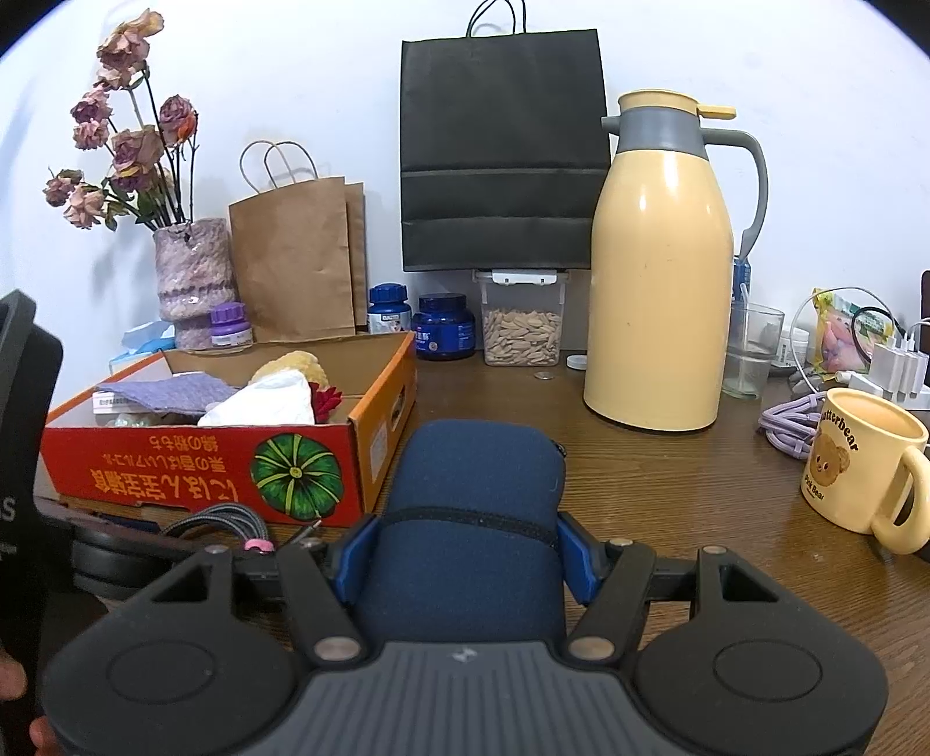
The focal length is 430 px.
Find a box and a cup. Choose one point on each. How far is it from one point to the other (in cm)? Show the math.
Box: pixel (521, 303), depth ~ 51.8 cm
Cup: pixel (754, 337), depth ~ 40.7 cm
Offset in the image plane ~ 26.5 cm
Depth offset = 51.8 - 40.7 = 11.1 cm
Straight-line distance = sqrt(offset in the image plane**2 + depth offset**2) = sqrt(26.5**2 + 11.1**2) = 28.7 cm
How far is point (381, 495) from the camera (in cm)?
28.2
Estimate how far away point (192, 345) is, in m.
0.559
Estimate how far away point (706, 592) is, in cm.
6.8
